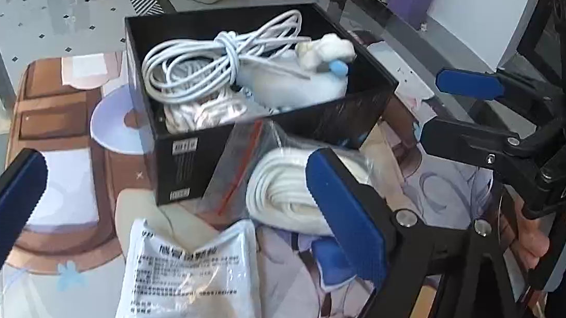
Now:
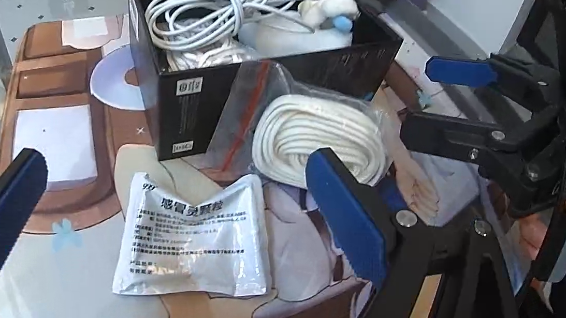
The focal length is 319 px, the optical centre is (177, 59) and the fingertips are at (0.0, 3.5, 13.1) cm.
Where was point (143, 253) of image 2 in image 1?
[143, 295]
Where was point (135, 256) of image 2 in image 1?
[136, 297]
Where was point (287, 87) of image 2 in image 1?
[279, 142]
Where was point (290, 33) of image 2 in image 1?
[287, 78]
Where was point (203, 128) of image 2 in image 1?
[200, 176]
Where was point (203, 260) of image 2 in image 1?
[198, 301]
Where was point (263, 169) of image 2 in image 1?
[256, 215]
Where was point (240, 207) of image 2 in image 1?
[233, 252]
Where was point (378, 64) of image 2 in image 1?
[373, 109]
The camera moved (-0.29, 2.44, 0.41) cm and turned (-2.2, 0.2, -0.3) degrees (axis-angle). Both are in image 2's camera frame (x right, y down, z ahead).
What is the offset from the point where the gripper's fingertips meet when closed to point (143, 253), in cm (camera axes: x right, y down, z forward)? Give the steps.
Match in image 1: (143, 295)
Lens distortion: too large to triangulate
Depth ~ 13.6 cm
Right of the camera ~ -1.7 cm
Down from the camera ~ 9.7 cm
Offset = (right, down, depth) - fingertips = (-1.7, 9.7, 13.6) - (0.0, 3.5, 13.1) = (-1.7, 6.2, 0.5) cm
Is that point where the fingertips would close? no
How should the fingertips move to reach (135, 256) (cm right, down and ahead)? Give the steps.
Match in image 1: (136, 297)
Lens distortion: too large to triangulate
Depth ~ 13.4 cm
Right of the camera ~ -2.0 cm
Down from the camera ~ 9.7 cm
Offset = (right, down, depth) - fingertips = (-2.0, 9.7, 13.4) - (0.0, 3.5, 13.1) = (-2.0, 6.2, 0.3) cm
Is that point where the fingertips would close? no
